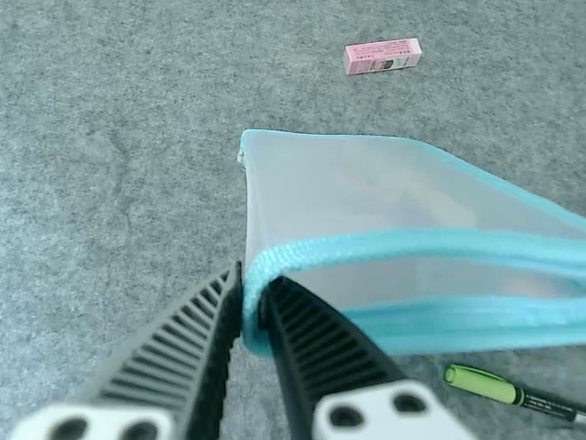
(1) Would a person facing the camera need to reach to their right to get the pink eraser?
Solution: no
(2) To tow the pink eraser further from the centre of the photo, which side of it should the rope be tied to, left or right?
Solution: right
